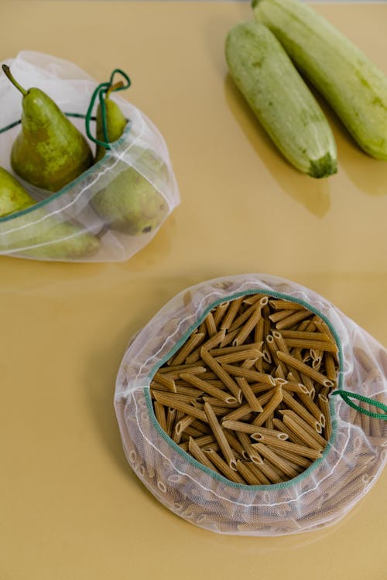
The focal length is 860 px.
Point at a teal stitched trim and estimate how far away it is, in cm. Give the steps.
Pixel: (201, 465)
Opposite edges: (220, 481), (282, 292)
Size in pixels = √((282 − 220)² + (481 − 292)²) = 199 px
Actual size ≈ 12.5 cm
Depth = focal length × actual size / size in pixels = 860 × 12.5 / 199 = 54.0 cm
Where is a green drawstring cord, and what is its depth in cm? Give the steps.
Pixel: (101, 96)
Opposite edges: (93, 141), (116, 69)
Size in pixels = √((116 − 93)² + (141 − 69)²) = 76 px
Actual size ≈ 5.4 cm
Depth = focal length × actual size / size in pixels = 860 × 5.4 / 76 = 61.1 cm
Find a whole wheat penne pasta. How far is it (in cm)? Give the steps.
Pixel: (220, 436)
Opposite edges: (204, 403), (234, 469)
Size in pixels = √((234 − 204)² + (469 − 403)²) = 72 px
Actual size ≈ 4.7 cm
Depth = focal length × actual size / size in pixels = 860 × 4.7 / 72 = 56.1 cm
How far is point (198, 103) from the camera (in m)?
0.72
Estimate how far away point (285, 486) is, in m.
0.54
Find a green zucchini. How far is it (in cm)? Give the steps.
Pixel: (281, 99)
Opposite edges: (236, 25), (327, 175)
Size in pixels = √((327 − 236)² + (175 − 25)²) = 175 px
Actual size ≈ 13.8 cm
Depth = focal length × actual size / size in pixels = 860 × 13.8 / 175 = 67.8 cm
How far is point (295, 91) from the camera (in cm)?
66.8
